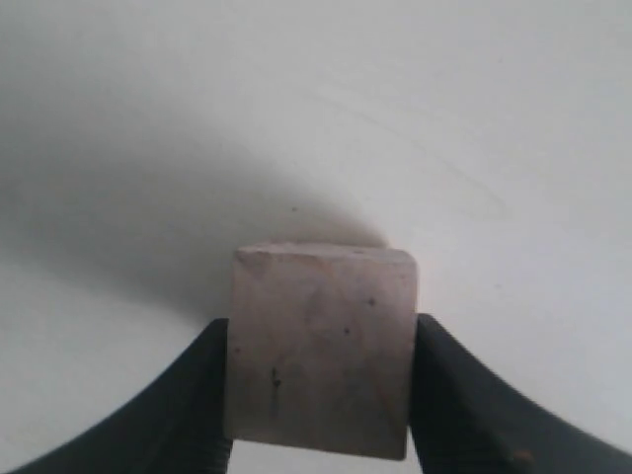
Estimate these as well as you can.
Operator: Quick one: depth of pixel column 598, row 211 (cm)? Just the number.
Robot: 13.8
Operator: Along the viewing direction, how far away is pixel column 114, row 441 (cm)? Just the number.
Robot: 6.9
Operator: Quick one: depth of pixel column 94, row 402 (cm)? Just the number.
Robot: 15.2
Operator: From the camera, how far is pixel column 149, row 353 (cm)? Just the number.
Robot: 15.1
Operator: distance from camera to pixel column 226, row 395 (cm)? Just the number.
Robot: 10.1
Operator: Estimate how far from the lens pixel column 190, row 399 is. (in cm) Just the number.
Robot: 8.3
Operator: Next, the distance between pixel column 387, row 220 and pixel column 114, row 441. (in cm) Just the number.
Robot: 9.5
